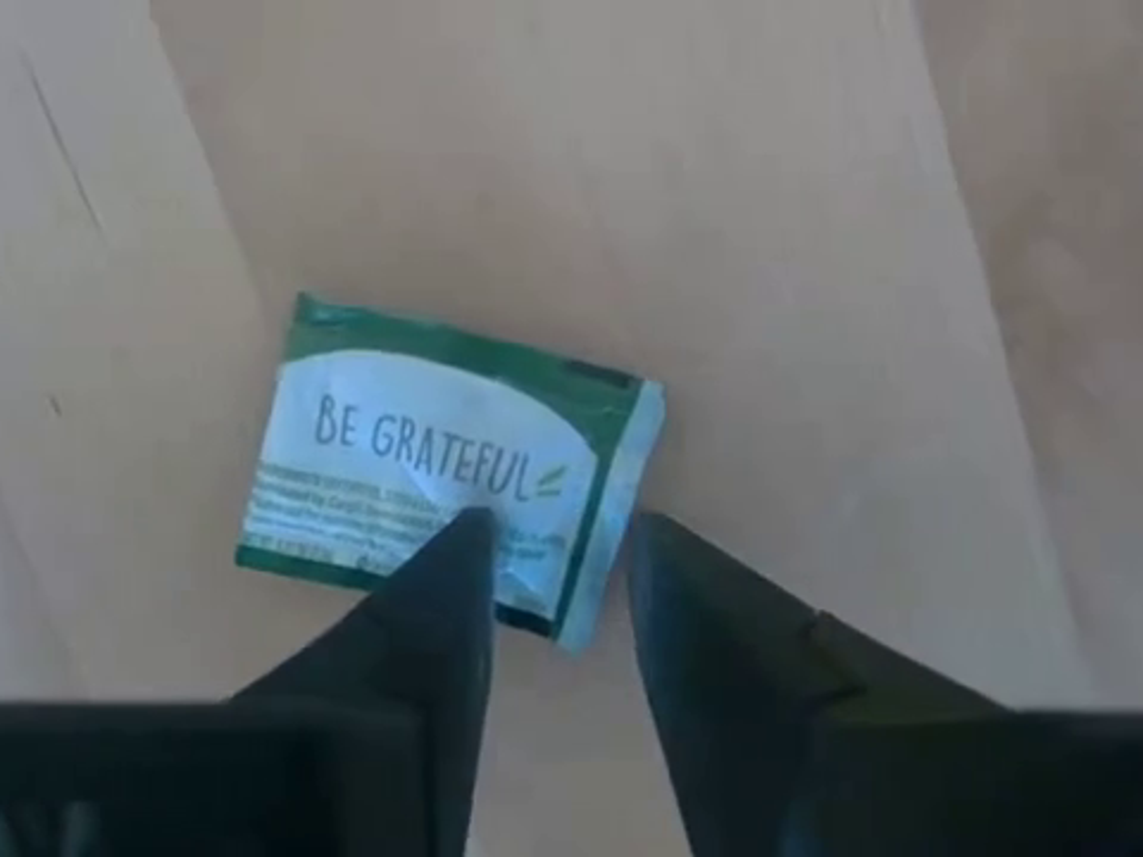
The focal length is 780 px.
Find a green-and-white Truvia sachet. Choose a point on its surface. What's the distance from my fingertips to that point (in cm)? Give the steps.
Where the fingertips would meet: at (570, 554), depth ≈ 10.9 cm
Green-and-white Truvia sachet: at (434, 420), depth ≈ 9.8 cm
Ahead = object depth − fingertip depth = 9.8 − 10.9 = -1.1 cm
Right of the fingertips ≈ -1.8 cm
Down from the fingertips ≈ -1.9 cm
Total distance = √(ahead² + right² + down²) = √((-1.1)² + (-1.8)² + (-1.9)²) = 2.8 cm
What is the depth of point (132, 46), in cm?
9.6
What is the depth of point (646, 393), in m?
0.097
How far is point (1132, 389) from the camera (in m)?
0.098
